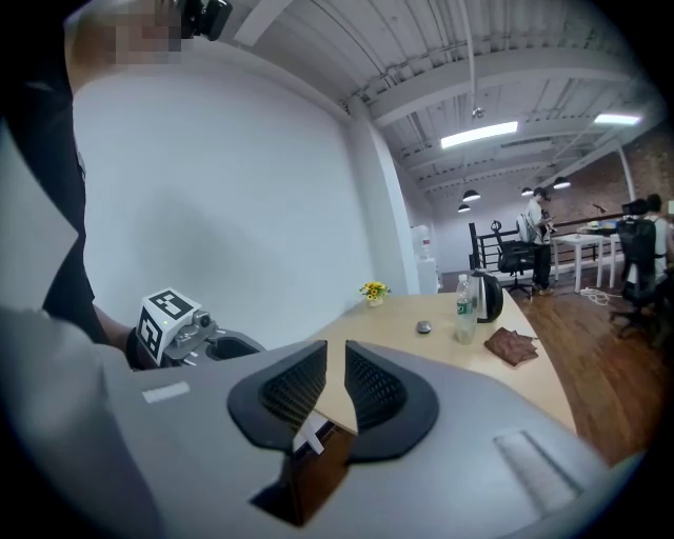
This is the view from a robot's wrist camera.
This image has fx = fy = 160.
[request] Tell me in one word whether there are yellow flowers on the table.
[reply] Yes
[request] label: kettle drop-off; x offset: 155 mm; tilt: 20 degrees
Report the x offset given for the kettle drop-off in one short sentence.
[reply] The x offset for the kettle drop-off is 155 mm.
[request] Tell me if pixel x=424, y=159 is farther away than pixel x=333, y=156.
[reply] Yes
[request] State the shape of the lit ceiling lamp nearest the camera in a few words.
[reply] A long, thin rectangle
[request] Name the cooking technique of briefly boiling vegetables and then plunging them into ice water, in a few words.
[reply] Blanching
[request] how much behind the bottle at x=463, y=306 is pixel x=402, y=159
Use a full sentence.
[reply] Seen from the camera, pixel x=402, y=159 lies further off than the bottle at x=463, y=306 by about 2411 millimeters.
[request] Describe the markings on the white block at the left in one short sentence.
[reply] It has black square markers with white patterns inside them.
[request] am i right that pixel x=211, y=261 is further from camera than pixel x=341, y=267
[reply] No
